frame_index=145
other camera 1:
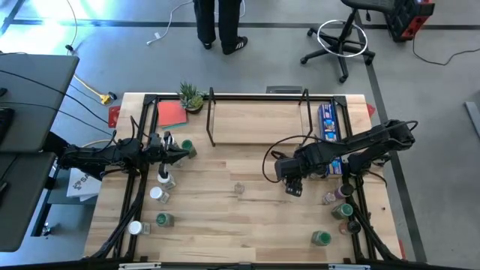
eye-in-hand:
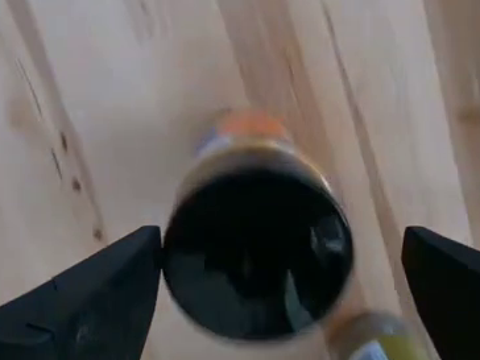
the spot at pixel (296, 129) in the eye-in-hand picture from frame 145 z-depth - 0.201 m
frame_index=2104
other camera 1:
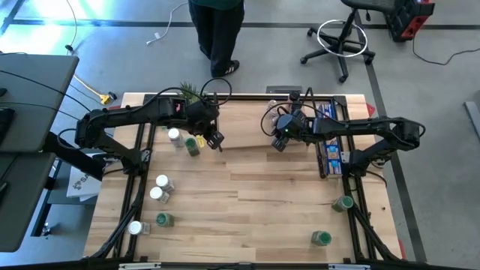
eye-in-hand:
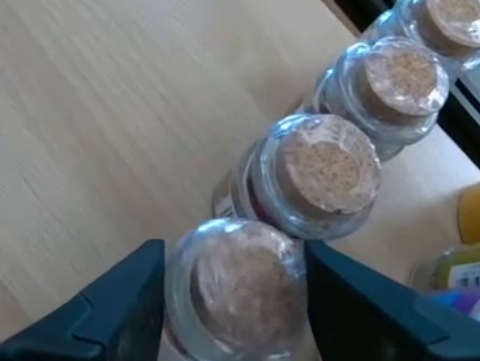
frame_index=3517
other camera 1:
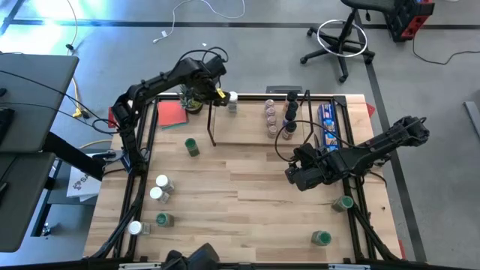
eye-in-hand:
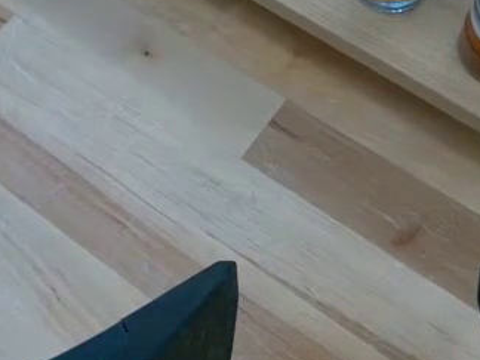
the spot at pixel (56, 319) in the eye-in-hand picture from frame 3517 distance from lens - 0.258 m
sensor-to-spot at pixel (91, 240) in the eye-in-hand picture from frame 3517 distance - 0.269 m
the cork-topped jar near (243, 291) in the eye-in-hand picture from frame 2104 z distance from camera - 0.093 m
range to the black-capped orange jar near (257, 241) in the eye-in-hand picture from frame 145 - 0.102 m
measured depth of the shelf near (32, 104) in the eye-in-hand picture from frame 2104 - 0.160 m
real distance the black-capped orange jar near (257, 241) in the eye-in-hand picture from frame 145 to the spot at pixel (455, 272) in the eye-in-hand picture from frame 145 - 0.042 m
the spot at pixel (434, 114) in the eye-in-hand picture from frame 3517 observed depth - 0.255 m
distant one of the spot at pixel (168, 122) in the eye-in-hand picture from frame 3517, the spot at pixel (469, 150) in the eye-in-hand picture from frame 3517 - the spot at pixel (168, 122) in the eye-in-hand picture from frame 3517
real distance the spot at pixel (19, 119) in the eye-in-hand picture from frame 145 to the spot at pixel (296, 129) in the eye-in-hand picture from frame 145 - 0.129 m
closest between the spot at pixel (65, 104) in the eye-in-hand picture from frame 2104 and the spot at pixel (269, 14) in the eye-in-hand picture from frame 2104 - the spot at pixel (65, 104) in the eye-in-hand picture from frame 2104
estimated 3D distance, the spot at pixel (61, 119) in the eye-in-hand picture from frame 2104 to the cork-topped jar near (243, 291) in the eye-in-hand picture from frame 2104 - 0.111 m
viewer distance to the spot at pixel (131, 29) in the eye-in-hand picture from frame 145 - 0.188 m
